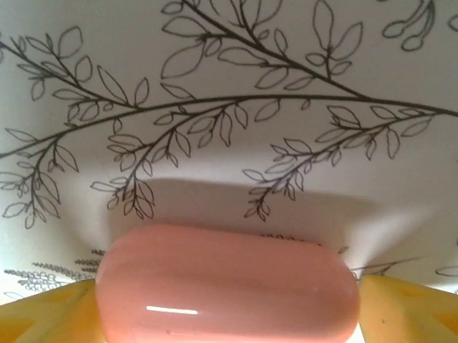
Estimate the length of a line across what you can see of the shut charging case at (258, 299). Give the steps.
True span ~ 5.8 cm
Opposite edges: (97, 299), (359, 299)
Apparent span = 359 - 97 = 262 px
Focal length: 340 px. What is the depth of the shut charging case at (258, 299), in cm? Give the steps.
Depth = focal length * true span / apparent span = 340 * 5.8 / 262 = 7.5 cm
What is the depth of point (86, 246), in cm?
8.9
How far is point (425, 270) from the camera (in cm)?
9.0
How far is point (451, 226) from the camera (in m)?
0.080
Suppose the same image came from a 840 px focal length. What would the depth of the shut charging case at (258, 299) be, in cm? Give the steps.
Depth = focal length * true span / apparent span = 840 * 5.8 / 262 = 18.6 cm
